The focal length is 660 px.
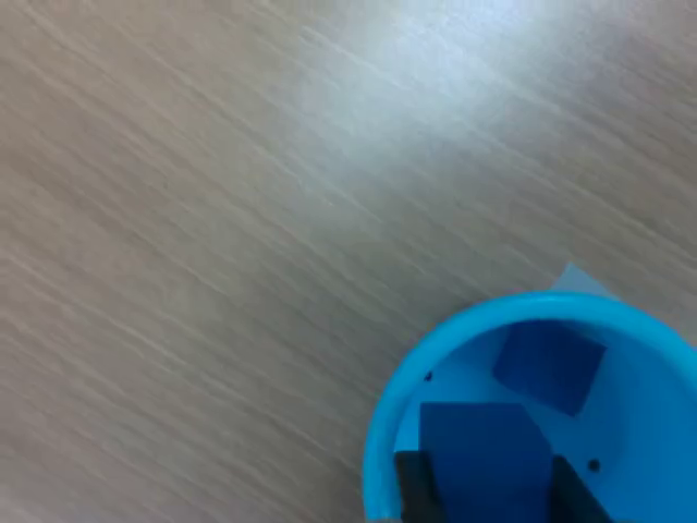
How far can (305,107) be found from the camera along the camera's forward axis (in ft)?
0.829

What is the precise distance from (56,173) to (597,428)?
0.224 m

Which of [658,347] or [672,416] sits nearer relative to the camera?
[658,347]

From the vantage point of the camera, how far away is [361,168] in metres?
0.252

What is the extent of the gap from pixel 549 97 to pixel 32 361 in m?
0.221

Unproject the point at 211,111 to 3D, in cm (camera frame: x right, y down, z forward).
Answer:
(-5.2, -5.8, 25.5)

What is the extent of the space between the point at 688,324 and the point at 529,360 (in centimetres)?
6.7

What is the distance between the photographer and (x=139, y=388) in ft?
0.851

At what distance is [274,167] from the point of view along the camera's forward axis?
25.4cm

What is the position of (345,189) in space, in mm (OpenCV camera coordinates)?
(-1, -28, 252)

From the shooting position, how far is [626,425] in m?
0.235

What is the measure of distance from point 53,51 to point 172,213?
77mm

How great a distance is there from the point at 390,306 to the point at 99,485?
133 millimetres

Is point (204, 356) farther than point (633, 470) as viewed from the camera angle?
Yes

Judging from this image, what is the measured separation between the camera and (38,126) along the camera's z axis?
26.0 centimetres

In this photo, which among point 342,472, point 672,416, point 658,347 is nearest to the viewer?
point 658,347

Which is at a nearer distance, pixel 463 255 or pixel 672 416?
pixel 672 416

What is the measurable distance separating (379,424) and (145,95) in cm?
15.7

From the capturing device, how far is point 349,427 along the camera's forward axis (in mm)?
254

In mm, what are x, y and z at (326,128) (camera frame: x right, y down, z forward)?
(-8, -51, 252)

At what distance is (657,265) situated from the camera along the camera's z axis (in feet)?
0.805

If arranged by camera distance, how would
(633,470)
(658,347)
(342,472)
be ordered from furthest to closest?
(342,472), (633,470), (658,347)

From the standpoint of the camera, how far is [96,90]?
0.258m
